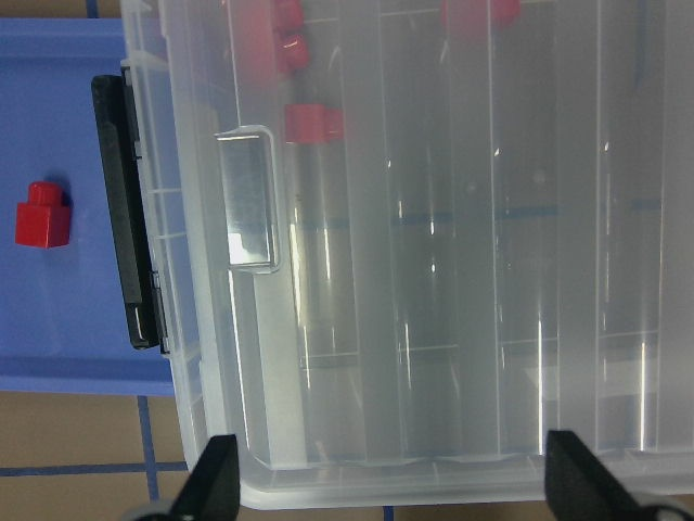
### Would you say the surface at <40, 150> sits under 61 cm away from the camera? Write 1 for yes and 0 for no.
1

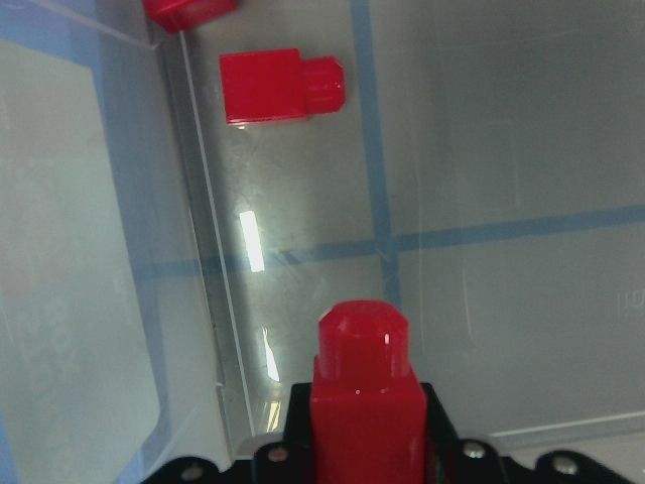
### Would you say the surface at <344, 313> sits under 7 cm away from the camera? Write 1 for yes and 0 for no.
0

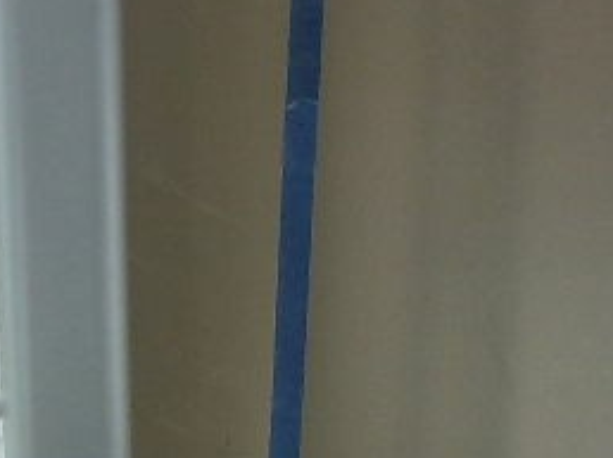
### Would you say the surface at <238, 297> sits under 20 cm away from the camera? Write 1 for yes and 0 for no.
0

